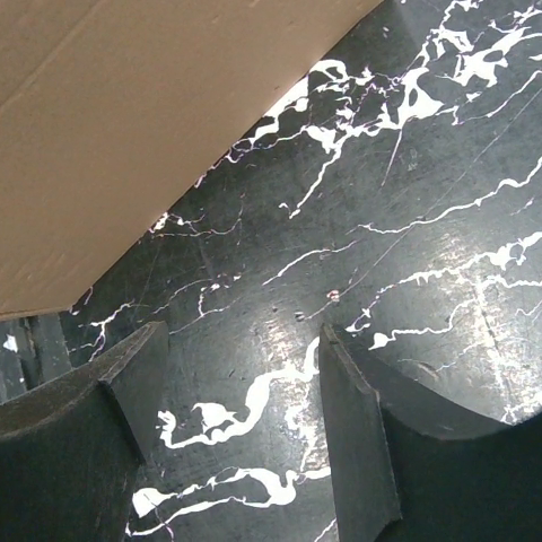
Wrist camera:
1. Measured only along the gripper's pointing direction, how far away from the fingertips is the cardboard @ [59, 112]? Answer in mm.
57 millimetres in the pointing direction.
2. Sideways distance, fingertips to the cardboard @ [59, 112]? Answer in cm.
My estimate is 6 centimetres to the left.
